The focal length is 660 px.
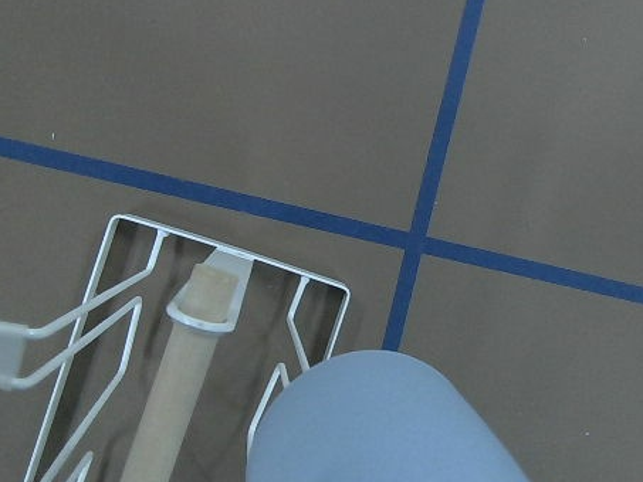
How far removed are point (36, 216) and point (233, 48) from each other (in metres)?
0.14

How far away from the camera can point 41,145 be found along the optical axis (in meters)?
0.36

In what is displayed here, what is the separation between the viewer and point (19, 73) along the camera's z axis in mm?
355

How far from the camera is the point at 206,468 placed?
0.38m

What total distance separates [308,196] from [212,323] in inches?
7.15

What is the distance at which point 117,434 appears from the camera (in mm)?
374

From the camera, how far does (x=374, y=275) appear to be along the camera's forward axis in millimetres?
372

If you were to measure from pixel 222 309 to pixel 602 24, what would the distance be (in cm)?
29.0

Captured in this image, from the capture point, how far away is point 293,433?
166 mm

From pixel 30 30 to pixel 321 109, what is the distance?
0.15 m

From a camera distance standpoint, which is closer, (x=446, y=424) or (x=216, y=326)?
(x=446, y=424)

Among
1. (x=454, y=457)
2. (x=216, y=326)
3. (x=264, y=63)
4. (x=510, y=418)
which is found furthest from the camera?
(x=510, y=418)

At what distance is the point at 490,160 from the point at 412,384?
0.743ft

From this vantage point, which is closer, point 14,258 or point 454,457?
point 454,457

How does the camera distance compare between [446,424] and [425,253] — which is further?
[425,253]

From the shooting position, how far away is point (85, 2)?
35.4 centimetres

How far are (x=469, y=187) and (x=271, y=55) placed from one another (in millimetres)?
131

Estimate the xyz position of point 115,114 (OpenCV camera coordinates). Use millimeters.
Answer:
(-108, -67, 359)

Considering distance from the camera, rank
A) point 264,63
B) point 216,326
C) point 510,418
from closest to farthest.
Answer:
point 216,326 → point 264,63 → point 510,418

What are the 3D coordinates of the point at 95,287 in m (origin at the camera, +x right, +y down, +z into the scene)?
(-0.120, 0.025, 0.363)

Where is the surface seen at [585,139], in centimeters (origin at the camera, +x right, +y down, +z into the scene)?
(15.2, -5.9, 37.0)

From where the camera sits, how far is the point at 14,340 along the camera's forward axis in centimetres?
20.7

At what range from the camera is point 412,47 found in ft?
1.19
